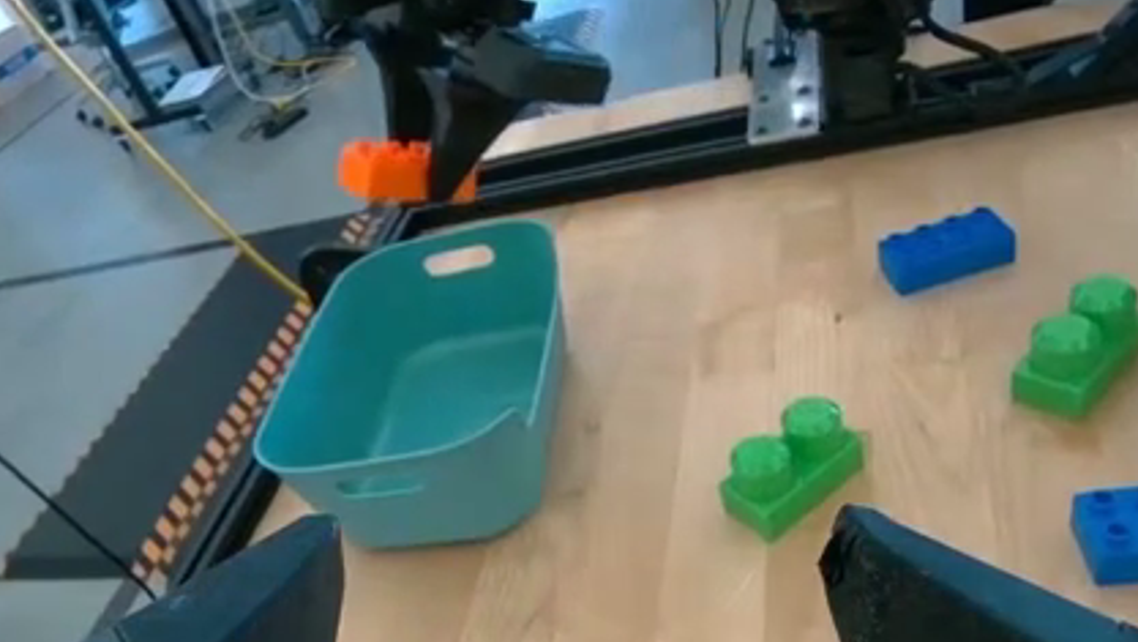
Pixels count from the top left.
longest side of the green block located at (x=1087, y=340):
6.7 cm.
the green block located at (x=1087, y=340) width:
4.2 cm.
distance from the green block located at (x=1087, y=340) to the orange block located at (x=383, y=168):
33.2 cm.
